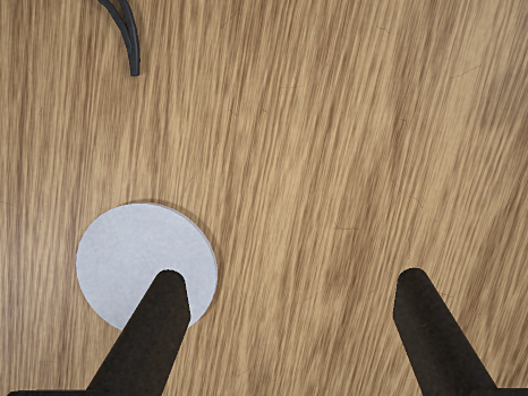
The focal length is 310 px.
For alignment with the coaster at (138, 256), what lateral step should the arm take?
101 millimetres to the left, roughly.
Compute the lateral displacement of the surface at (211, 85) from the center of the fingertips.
Probably 49 millimetres to the left.
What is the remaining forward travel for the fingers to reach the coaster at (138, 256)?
91 millimetres from the fingertips.
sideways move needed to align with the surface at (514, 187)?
It comes to 137 millimetres to the right.
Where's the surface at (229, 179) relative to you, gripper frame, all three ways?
To get to the surface at (229, 179): 39 millimetres to the left, 0 millimetres up and 103 millimetres forward.
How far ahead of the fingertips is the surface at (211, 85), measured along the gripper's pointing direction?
That'd be 115 millimetres.
